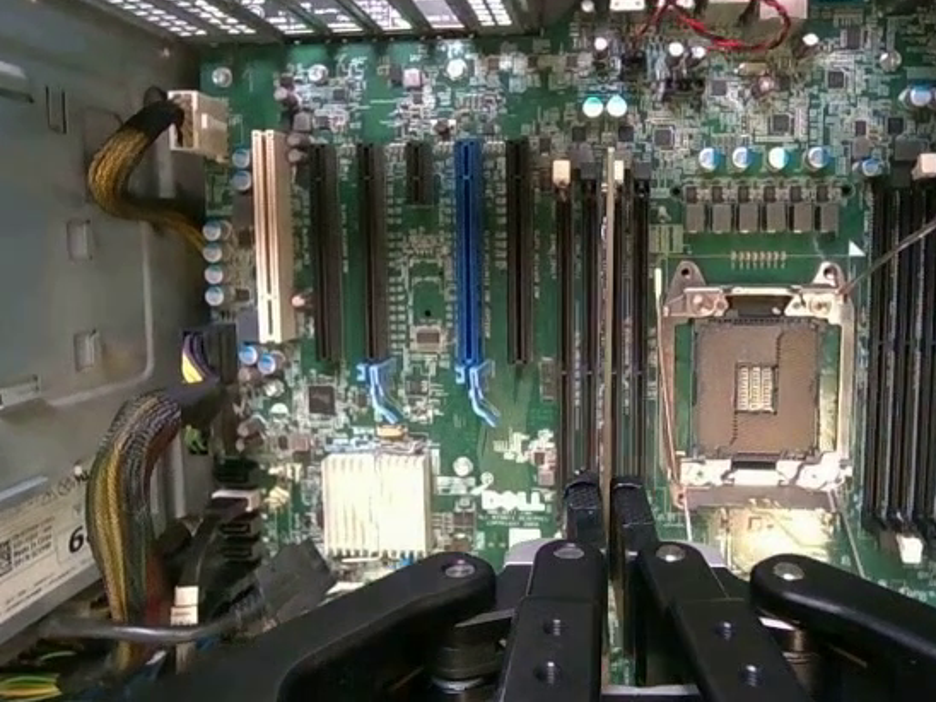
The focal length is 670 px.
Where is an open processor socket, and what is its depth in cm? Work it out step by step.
Location: (754, 386)
Endpoints: (757, 286), (757, 499)
Size in pixels = 499 − 286 = 213 px
Physical size ≈ 8.6 cm
Depth = focal length × physical size / size in pixels = 670 × 8.6 / 213 = 27.1 cm
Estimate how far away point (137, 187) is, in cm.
25.5
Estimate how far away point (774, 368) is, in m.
0.271
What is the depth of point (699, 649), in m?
0.079
